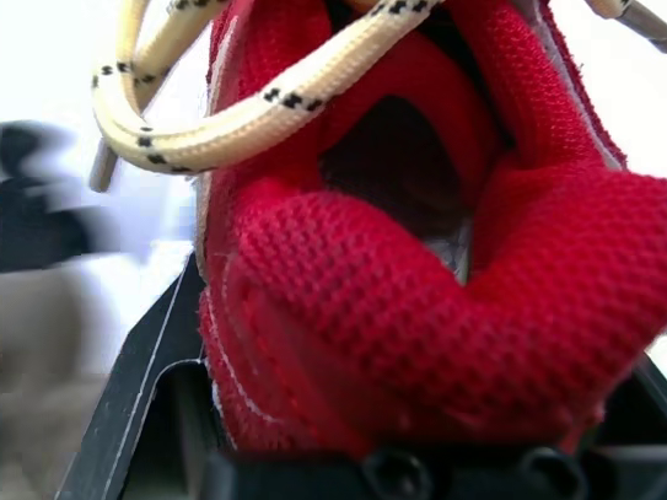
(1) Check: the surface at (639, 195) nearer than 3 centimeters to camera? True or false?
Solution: false
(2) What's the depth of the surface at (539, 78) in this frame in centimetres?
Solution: 6.4
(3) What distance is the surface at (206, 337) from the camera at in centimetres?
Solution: 6.5
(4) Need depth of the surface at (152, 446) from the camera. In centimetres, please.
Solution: 6.2
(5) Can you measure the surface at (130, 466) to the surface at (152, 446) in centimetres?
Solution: 0.4
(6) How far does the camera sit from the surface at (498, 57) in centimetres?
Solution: 6.4
